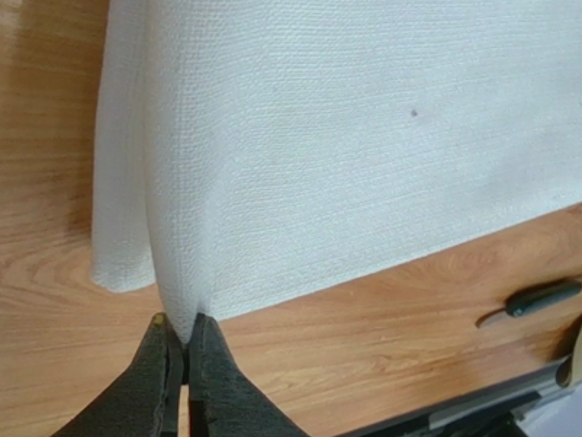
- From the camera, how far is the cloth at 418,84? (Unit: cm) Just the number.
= 18.3
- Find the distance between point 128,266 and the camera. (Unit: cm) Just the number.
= 15.9
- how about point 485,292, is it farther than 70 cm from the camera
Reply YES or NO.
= NO.
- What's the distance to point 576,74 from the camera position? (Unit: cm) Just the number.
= 23.9
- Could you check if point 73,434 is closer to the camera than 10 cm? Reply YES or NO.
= YES.
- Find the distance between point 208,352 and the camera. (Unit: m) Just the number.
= 0.113
